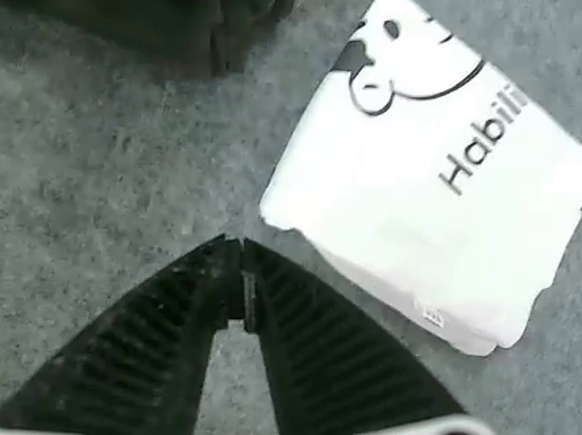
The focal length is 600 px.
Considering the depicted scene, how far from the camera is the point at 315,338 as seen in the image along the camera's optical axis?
0.350 feet

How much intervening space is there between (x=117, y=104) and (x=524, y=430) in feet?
0.976

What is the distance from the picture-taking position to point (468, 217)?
0.314 metres

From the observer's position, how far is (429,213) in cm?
30.5

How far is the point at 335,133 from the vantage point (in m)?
0.286

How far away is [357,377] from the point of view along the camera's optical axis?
96 mm

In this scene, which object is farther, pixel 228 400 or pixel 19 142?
pixel 228 400

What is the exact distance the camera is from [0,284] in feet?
0.851

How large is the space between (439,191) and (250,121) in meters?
0.103

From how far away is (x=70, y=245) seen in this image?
10.51 inches

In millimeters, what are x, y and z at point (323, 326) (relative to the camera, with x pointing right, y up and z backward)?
(6, -20, -109)

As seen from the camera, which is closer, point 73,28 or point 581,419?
point 73,28

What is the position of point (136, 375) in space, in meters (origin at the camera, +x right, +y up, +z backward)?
(-0.024, -0.024, -0.094)

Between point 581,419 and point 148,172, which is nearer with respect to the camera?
point 148,172

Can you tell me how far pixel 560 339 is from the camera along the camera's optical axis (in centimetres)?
37.2

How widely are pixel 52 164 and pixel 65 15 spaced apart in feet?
0.213

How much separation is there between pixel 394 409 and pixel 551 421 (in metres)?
0.332

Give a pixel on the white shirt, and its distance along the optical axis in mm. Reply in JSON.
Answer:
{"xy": [435, 184], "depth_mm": 307}
